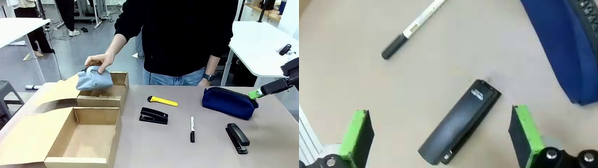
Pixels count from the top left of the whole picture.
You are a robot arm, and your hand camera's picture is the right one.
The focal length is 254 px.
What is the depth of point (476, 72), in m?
0.327
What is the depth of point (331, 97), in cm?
43.5
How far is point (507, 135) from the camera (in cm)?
28.9
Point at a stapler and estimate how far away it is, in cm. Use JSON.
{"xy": [458, 121], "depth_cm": 28.1}
